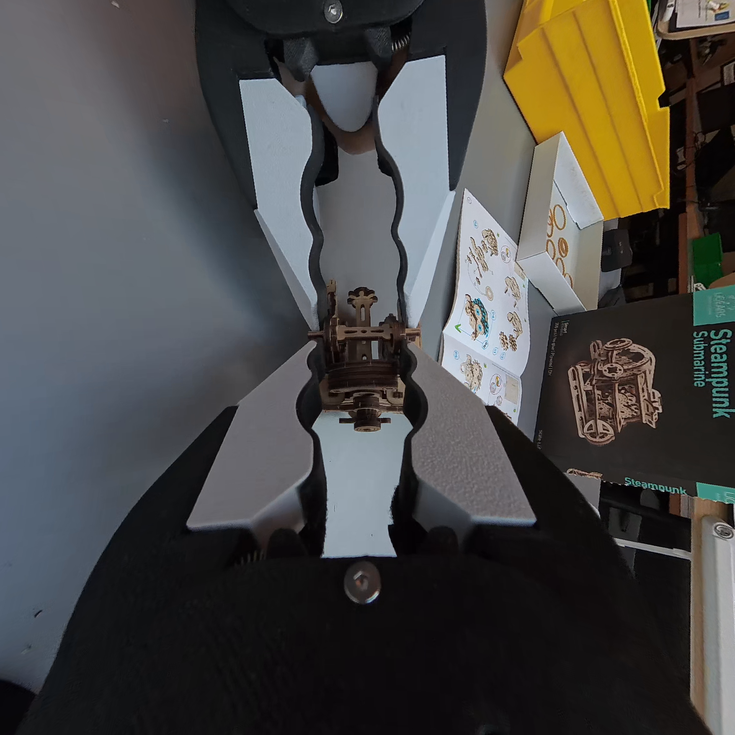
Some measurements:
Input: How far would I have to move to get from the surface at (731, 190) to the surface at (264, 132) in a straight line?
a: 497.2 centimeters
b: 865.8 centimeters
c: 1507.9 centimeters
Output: a: 497.2 centimeters
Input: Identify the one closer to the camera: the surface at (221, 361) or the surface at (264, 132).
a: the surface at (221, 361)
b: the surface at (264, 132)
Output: b: the surface at (264, 132)
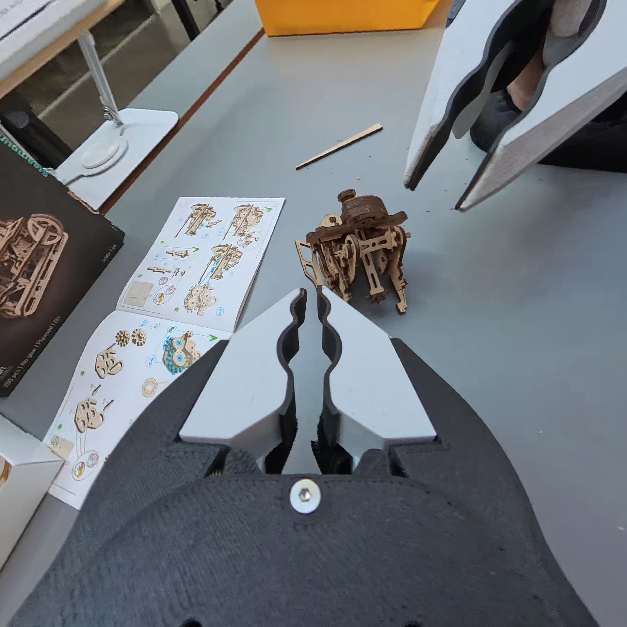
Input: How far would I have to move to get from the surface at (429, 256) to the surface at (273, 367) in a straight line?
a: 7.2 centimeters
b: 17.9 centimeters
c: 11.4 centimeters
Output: b: 17.9 centimeters
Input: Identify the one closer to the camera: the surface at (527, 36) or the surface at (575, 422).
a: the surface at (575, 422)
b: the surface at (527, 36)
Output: b: the surface at (527, 36)
